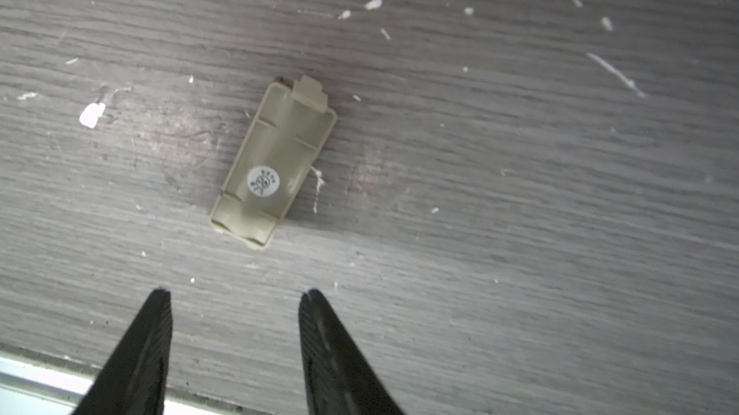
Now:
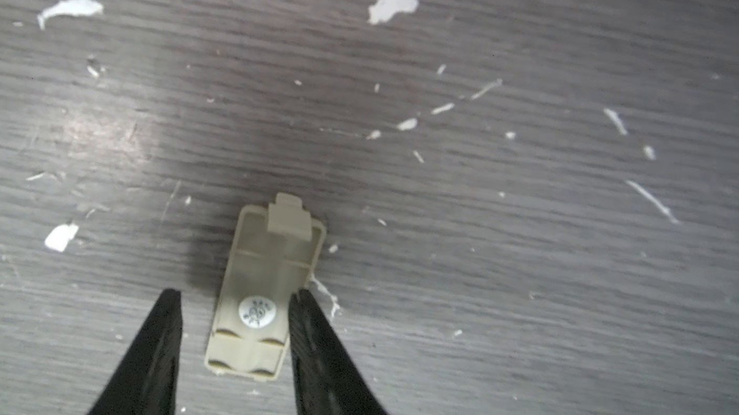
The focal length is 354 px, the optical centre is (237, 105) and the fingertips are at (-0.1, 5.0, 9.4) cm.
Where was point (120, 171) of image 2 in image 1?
[137, 55]
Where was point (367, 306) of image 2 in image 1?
[348, 181]
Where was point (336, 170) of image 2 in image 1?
[313, 49]
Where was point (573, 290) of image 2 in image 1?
[544, 168]
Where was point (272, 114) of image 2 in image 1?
out of view
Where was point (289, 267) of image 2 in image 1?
[297, 144]
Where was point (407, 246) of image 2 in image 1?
[381, 121]
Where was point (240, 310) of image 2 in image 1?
[248, 178]
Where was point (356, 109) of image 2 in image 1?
out of view
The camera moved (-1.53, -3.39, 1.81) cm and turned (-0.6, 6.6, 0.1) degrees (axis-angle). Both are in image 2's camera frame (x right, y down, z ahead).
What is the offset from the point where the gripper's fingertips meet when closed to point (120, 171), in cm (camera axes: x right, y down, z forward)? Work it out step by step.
In image 1: (137, 55)
Lens distortion: small
Corrected for the turn = (137, 55) rotated by (0.6, -6.6, -0.1) degrees = (91, 49)
Disparity in y = 49 - 171 = -122 px
Pixels from centre = 49 - 105 = -56 px
Depth = (focal length · move down - pixels from centre · move ahead) / disparity = (354 · (-3.39) - (-56) · 1.81) / (-122) = (-1200.06 - (-101.36)) / (-122) = -1098.7 / (-122) = 9.0 cm
Right of the camera = (x - centre x) · depth / focal length = (120 - 237) · 9.0 / 354 = -3.0 cm
Down from the camera = (y - centre y) · depth / focal length = (171 - 105) · 9.0 / 354 = 1.7 cm
Offset = (right, down, depth) - fingertips = (-3.0, 1.7, 9.0) - (-0.1, 5.0, 9.4) = (-2.9, -3.3, -0.4) cm
Between the fingers? no
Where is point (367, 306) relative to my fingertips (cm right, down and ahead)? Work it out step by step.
In image 1: (348, 181)
Lens distortion: small
Corrected for the turn = (348, 181) rotated by (0.6, -6.6, -0.1) degrees = (305, 175)
Disparity in y = 175 - 306 = -131 px
Pixels from centre = 175 - 105 = 70 px
Depth = (focal length · move down - pixels from centre · move ahead) / disparity = (354 · (-3.39) - 70 · 1.81) / (-131) = (-1200.06 - 126.7) / (-131) = -1326.76 / (-131) = 10.1 cm
Right of the camera ≈ 3.8 cm
Down from the camera ≈ 5.3 cm
Offset = (right, down, depth) - fingertips = (3.8, 5.3, 10.1) - (-0.1, 5.0, 9.4) = (3.9, 0.3, 0.7) cm
Between the fingers? maybe
